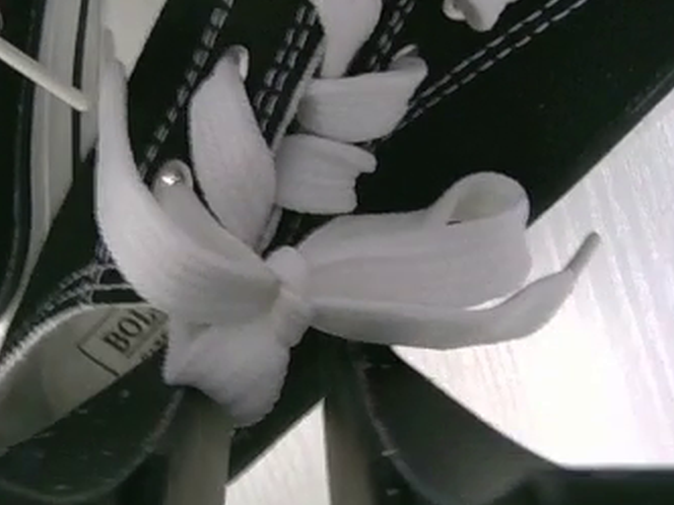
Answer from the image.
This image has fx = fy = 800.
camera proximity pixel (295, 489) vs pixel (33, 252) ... Pixel (33, 252)
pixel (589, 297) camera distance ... 169 mm
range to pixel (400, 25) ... 109 mm
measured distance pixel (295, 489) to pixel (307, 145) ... 129 mm
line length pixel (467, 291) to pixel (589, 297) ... 70 mm
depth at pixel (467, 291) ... 108 mm
